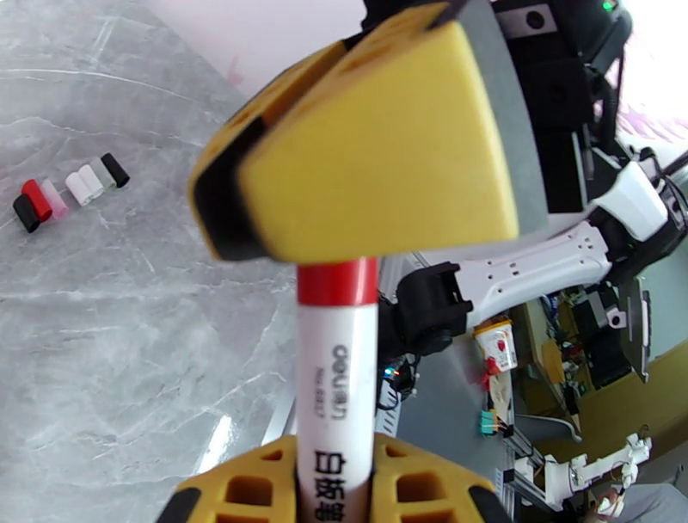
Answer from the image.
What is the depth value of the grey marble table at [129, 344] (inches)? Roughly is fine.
Its depth is about 10 inches.

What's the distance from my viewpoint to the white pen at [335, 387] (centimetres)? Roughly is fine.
Looks like 6 centimetres.

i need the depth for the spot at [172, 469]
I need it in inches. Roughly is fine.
The camera is 9 inches from the spot at [172, 469].

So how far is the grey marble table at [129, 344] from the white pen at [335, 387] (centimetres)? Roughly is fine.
Somewhere around 25 centimetres.

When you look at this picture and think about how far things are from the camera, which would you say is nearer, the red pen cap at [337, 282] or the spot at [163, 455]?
That's the red pen cap at [337, 282].

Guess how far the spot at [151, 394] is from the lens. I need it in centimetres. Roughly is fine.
Looks like 24 centimetres.

